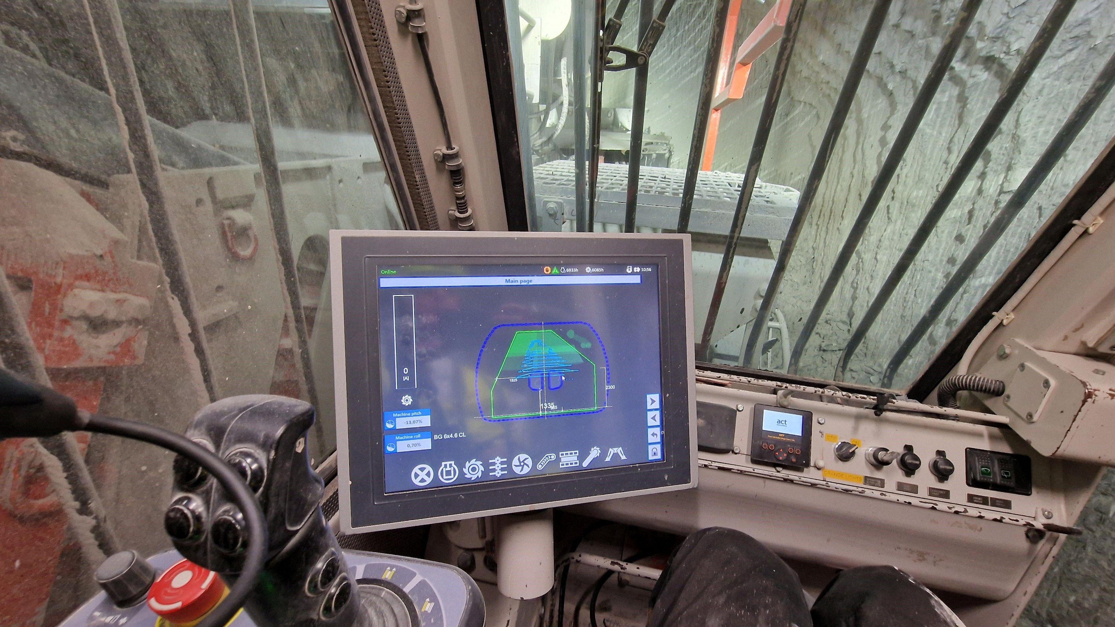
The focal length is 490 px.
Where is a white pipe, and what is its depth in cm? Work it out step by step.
Position in the image: (525, 555)
Edge pixels: (522, 599), (529, 512)
Size in pixels = sqrt((529 - 522)^2 + (599 - 512)^2) = 87 px
Actual size: about 10.4 cm
Distance = focal length * actual size / size in pixels = 490 * 10.4 / 87 = 58.6 cm
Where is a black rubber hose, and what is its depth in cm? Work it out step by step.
Position in the image: (967, 386)
Edge pixels: (937, 393), (1006, 384)
Size in pixels = sqrt((1006 - 937)^2 + (393 - 384)^2) = 70 px
Actual size: about 10.5 cm
Distance = focal length * actual size / size in pixels = 490 * 10.5 / 70 = 73.5 cm
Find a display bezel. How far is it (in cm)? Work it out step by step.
Position in the image: (504, 492)
Edge pixels: (337, 388), (691, 358)
Size in pixels = sqrt((691 - 337)^2 + (388 - 358)^2) = 355 px
Actual size: about 39.1 cm
Distance = focal length * actual size / size in pixels = 490 * 39.1 / 355 = 54.0 cm
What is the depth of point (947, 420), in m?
0.72
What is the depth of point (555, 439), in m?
0.57
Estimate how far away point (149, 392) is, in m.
0.44
